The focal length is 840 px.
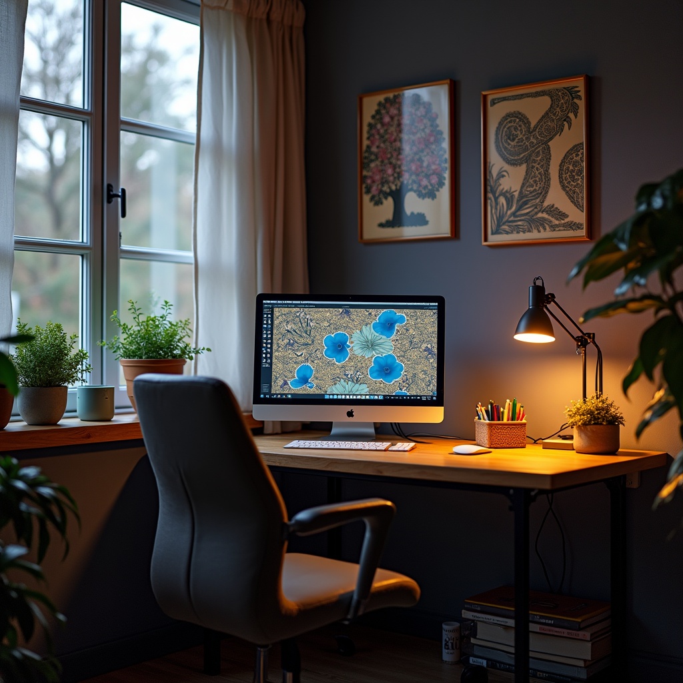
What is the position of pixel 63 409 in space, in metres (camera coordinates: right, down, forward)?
(-0.86, 0.21, 2.60)

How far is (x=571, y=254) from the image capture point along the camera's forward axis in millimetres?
2811

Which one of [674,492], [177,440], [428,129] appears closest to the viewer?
[177,440]

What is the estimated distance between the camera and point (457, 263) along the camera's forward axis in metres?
3.06

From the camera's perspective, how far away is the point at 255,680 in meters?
2.05

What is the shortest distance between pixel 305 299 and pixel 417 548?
1.04 m

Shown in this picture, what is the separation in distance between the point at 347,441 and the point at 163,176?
4.16 feet

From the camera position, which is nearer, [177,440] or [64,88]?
[177,440]

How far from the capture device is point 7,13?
251cm

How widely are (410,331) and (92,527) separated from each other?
1.20 m

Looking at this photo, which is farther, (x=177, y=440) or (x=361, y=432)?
(x=361, y=432)

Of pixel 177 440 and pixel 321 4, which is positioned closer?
pixel 177 440

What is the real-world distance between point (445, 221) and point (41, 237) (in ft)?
4.62

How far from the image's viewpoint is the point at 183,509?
1944mm

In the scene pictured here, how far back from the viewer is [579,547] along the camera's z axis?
2.79 m

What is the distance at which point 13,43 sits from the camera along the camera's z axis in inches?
99.5

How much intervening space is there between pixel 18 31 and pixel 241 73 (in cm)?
88

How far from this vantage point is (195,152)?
122 inches

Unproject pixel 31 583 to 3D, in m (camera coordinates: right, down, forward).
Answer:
(-0.90, 0.70, 2.45)

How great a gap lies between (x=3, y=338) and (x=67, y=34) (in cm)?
175

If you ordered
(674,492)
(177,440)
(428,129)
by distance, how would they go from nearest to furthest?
(177,440) < (674,492) < (428,129)

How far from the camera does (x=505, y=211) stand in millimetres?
2926

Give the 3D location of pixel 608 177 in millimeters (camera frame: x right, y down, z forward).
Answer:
(870, -536, 2736)
